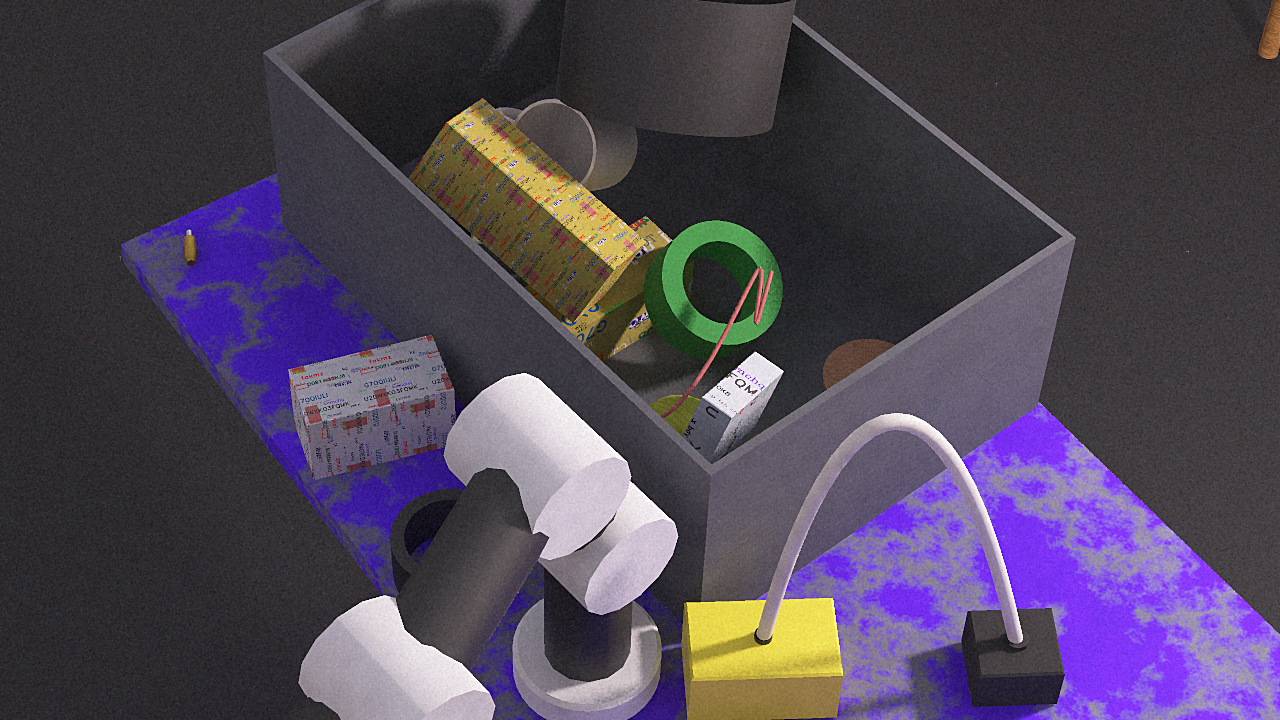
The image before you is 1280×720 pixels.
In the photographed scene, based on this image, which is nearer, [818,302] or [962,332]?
[962,332]

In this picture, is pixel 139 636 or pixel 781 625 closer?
pixel 781 625

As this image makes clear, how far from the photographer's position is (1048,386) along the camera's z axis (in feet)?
10.379

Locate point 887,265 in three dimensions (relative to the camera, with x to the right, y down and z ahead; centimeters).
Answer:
(22.8, -8.7, 233.1)

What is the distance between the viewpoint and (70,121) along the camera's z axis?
3423 millimetres

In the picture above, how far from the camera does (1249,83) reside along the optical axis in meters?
3.533

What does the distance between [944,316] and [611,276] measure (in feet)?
0.998

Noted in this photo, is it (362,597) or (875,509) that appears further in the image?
(362,597)

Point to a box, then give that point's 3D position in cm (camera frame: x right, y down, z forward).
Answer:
(372,406), at (-22.7, 3.9, 214.5)

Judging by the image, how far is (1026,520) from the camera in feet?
7.153

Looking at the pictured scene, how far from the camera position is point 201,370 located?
3144 mm

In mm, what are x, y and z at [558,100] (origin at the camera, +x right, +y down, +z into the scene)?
(-71, -227, 2211)

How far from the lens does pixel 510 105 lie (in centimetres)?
249.0

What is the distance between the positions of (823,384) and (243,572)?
950 mm

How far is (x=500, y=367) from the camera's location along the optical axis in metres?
2.140

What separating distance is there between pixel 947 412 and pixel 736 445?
19.5cm

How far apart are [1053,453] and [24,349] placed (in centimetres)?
146.8

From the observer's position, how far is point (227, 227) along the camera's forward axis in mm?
2380
